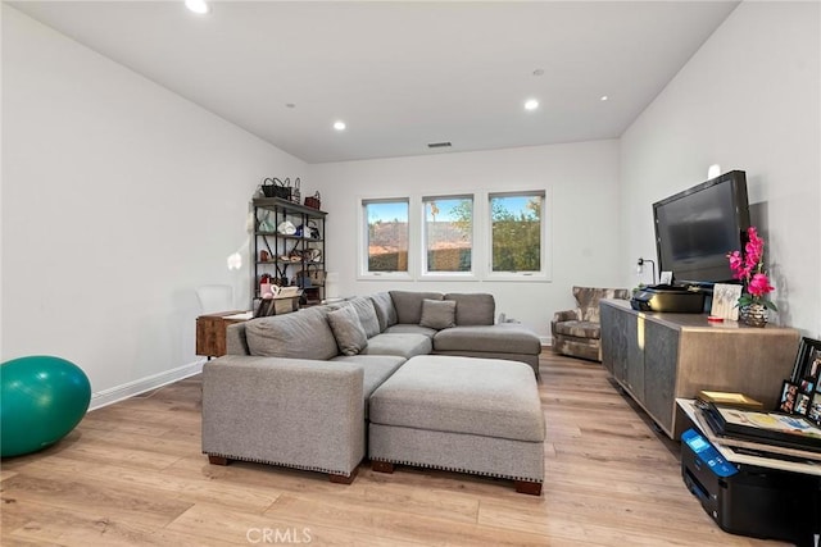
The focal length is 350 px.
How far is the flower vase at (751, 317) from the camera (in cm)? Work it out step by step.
Edges: (739, 315), (767, 315)
True size ≈ 15.6 cm
Apparent size = 767 − 739 = 28 px
Depth = focal length × true size / apparent size = 350 × 15.6 / 28 = 195.0 cm
